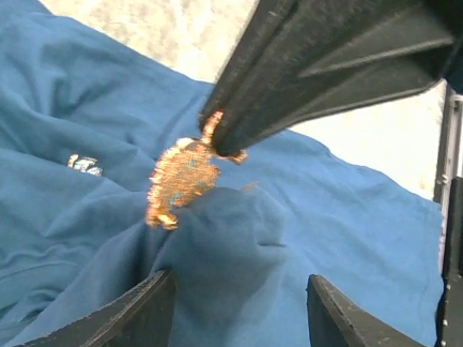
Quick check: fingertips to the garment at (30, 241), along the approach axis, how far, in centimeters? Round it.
About 7 cm, forward only.
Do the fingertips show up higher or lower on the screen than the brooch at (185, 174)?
The fingertips are lower in the shot.
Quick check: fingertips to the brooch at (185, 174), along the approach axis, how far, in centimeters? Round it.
About 2 cm, forward only.
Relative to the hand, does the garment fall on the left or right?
Going by the photo, left.
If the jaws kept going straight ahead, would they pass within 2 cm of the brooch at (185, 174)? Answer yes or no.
No.
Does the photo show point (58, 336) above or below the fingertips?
In the photo, point (58, 336) is below the fingertips.
